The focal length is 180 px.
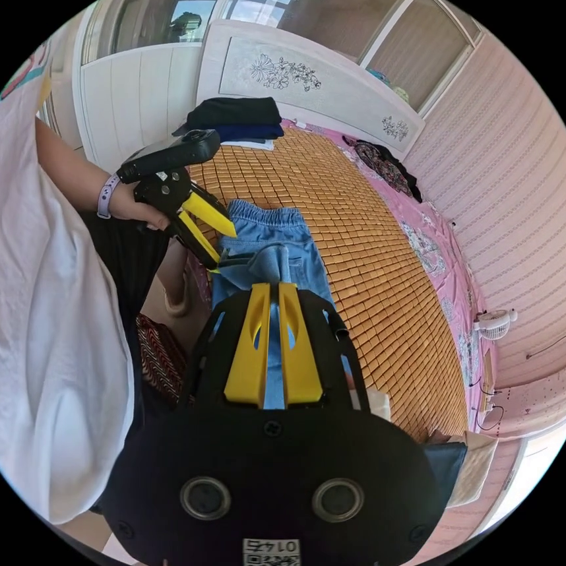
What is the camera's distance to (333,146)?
36.93 inches

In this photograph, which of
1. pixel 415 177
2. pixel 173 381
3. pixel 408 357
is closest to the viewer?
pixel 173 381

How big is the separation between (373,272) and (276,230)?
358 millimetres

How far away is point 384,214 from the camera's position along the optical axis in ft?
2.56

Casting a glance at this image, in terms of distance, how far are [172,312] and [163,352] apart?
412 millimetres

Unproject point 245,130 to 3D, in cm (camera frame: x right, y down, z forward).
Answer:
(-13.2, -57.1, 54.3)

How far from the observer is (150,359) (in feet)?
1.05

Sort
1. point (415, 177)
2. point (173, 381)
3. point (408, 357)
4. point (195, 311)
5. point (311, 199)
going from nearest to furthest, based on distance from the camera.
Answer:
point (173, 381) → point (408, 357) → point (311, 199) → point (195, 311) → point (415, 177)

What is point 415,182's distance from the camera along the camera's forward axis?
48.34 inches

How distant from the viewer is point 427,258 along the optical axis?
0.80 metres

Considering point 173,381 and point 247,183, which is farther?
point 247,183

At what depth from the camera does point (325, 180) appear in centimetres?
70.1

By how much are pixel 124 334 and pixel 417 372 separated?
0.74 meters

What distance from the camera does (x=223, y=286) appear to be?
0.35 metres

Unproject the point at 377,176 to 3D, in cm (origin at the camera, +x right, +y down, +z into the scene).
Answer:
(61.6, -68.0, 99.0)

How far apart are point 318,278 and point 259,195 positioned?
1.000 feet

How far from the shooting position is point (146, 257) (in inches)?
11.40

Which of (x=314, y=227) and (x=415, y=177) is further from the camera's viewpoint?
(x=415, y=177)

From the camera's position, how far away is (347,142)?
1.07m

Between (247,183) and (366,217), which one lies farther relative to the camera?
(366,217)

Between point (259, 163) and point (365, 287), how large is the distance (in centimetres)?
56.6

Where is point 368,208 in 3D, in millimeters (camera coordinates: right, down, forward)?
(383, -331, 738)

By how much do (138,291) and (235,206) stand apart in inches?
11.03
